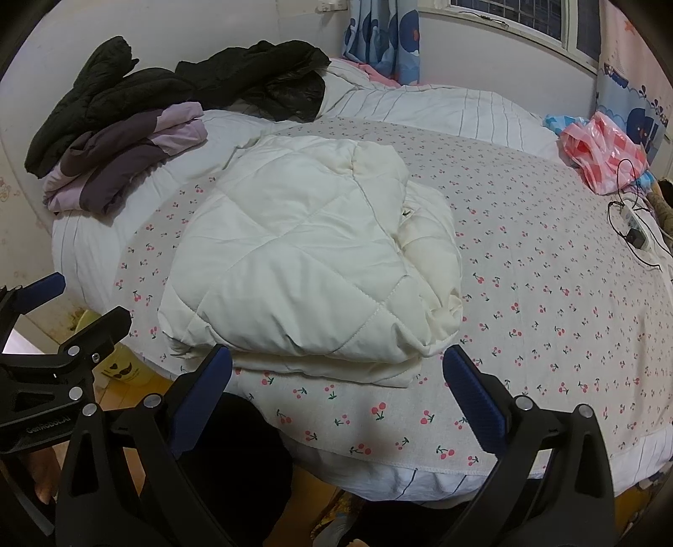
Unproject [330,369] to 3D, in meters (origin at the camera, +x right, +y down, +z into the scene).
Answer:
(-0.006, 0.083, 0.214)

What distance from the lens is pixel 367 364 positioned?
8.35 inches

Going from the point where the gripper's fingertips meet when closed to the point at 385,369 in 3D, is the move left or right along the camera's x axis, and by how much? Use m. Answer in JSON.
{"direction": "right", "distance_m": 0.041}

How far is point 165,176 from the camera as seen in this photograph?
0.421 metres

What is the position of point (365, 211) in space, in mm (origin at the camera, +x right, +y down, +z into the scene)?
(25, -55, 224)

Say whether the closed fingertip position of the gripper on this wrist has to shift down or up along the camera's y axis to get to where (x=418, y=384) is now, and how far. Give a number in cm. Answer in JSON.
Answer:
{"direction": "down", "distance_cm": 7.3}

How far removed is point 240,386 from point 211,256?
14.0 centimetres

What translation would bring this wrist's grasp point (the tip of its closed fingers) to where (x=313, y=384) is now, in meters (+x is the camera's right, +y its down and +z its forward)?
(-0.024, 0.072, 0.109)

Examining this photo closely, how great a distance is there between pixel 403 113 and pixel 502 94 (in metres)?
0.592

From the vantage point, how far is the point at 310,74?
0.713 meters

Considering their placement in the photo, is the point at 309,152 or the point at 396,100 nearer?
the point at 309,152

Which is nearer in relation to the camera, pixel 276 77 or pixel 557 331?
pixel 557 331

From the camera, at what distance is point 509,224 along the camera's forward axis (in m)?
0.386

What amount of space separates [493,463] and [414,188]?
1.202 feet

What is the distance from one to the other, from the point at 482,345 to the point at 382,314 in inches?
6.98

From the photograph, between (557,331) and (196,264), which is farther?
(557,331)

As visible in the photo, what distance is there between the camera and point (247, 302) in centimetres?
16.9

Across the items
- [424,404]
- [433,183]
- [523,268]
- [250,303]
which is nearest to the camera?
[250,303]

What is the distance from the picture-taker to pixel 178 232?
37.7 cm

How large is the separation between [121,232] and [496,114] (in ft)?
3.583

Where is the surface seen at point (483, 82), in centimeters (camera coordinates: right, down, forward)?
(64.1, -83.5, 77.3)

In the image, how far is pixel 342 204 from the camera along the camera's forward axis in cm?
22.8

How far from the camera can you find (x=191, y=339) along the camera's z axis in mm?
182

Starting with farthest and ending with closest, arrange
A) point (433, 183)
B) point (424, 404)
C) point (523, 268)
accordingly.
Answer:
1. point (433, 183)
2. point (523, 268)
3. point (424, 404)

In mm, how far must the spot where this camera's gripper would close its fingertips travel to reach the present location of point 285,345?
58

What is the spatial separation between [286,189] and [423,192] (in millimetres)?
215

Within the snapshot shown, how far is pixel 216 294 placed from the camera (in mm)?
174
